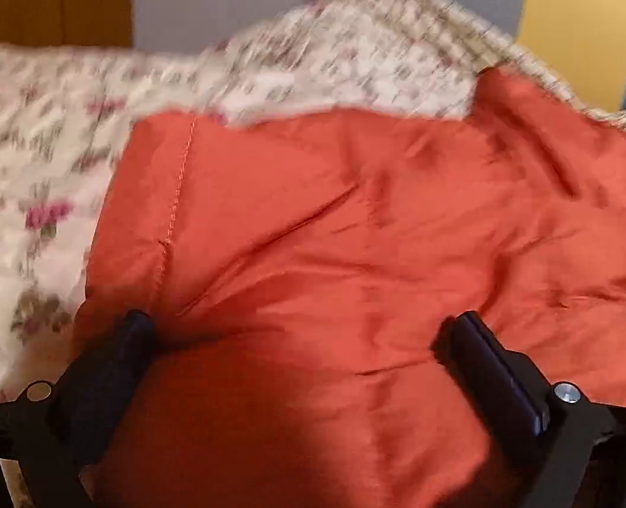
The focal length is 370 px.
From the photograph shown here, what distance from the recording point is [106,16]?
1034 millimetres

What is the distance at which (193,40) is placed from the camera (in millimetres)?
1256

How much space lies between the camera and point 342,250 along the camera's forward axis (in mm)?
125

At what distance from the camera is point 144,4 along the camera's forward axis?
1160 millimetres

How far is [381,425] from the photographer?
0.284 feet

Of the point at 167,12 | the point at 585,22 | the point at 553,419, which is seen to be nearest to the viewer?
the point at 553,419

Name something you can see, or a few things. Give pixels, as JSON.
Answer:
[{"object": "jacket", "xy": [363, 204]}]

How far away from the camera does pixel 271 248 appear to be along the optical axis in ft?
0.394

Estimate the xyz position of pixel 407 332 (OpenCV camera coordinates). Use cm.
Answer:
(2.9, 2.5, 11.0)

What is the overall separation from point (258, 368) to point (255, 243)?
1.74 inches

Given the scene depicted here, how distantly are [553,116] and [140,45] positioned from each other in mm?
1683

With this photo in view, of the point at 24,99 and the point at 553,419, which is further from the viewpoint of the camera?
the point at 24,99

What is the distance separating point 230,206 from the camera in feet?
0.403

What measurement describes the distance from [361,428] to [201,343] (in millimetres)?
52

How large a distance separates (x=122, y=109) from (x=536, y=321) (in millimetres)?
286

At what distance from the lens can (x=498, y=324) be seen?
11.4 cm

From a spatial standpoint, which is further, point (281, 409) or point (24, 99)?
point (24, 99)

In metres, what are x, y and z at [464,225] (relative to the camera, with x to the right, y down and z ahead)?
(0.062, -0.011, 0.142)
